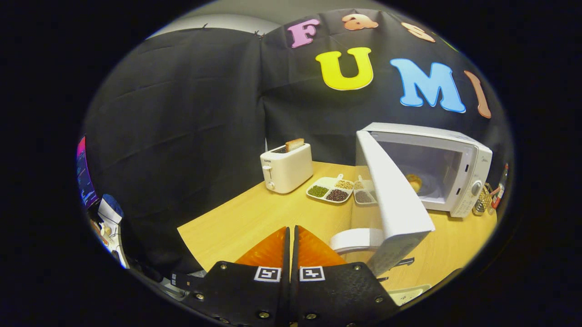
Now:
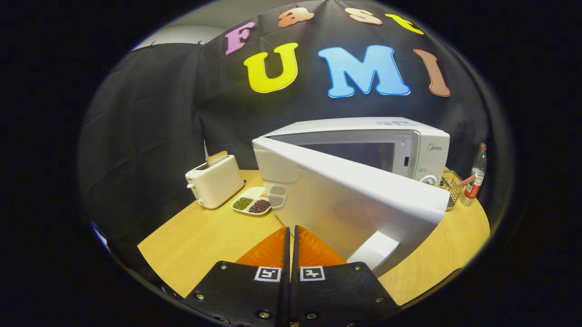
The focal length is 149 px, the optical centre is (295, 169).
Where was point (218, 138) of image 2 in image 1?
[284, 126]
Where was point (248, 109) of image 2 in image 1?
[320, 102]
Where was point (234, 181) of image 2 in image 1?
[308, 169]
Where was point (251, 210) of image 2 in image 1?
[328, 197]
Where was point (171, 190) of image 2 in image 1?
[225, 172]
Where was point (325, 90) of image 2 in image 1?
[398, 97]
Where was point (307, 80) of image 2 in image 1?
[378, 85]
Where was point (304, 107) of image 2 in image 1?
[377, 109]
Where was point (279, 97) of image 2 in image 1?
[350, 97]
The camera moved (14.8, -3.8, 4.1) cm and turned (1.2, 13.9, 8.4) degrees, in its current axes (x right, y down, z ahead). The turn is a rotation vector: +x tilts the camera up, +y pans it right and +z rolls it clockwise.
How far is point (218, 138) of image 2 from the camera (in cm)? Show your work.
In image 1: (284, 126)
Lens distortion: too large to triangulate
Depth by eye: about 83.5 cm
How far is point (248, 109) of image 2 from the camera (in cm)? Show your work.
In image 1: (320, 102)
Lens distortion: too large to triangulate
Depth by eye: about 69.8 cm
